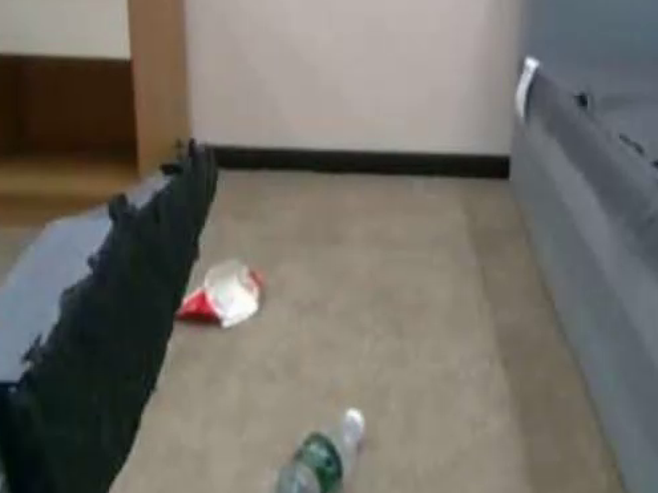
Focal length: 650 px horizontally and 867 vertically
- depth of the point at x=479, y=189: 159.8 centimeters
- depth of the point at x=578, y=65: 122.2 centimeters
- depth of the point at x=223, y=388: 99.8 centimeters
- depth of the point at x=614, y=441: 80.3 centimeters
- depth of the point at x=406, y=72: 161.0 centimeters
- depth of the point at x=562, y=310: 103.5 centimeters
